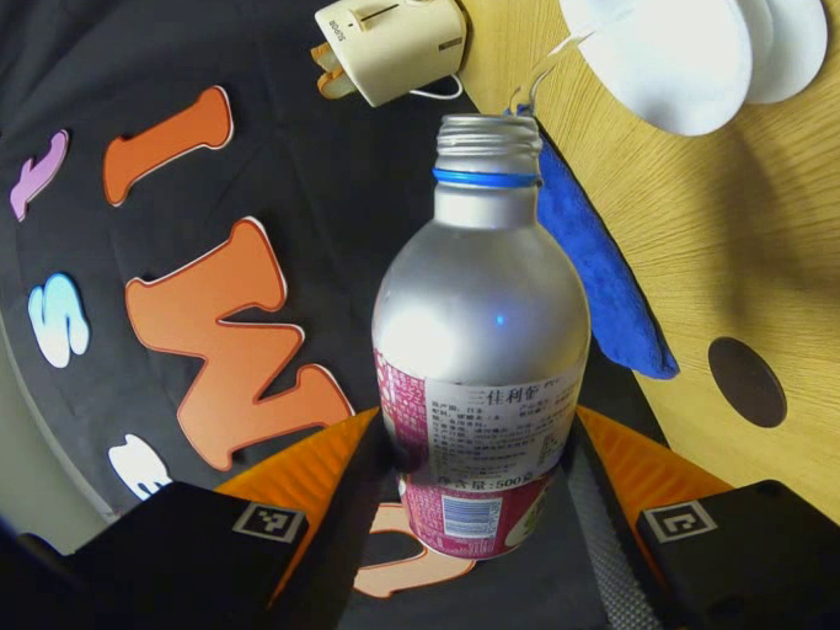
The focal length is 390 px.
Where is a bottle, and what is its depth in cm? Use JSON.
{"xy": [481, 321], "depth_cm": 8.6}
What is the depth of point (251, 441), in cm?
46.3
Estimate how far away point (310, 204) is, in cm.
53.5
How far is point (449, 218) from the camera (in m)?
0.096
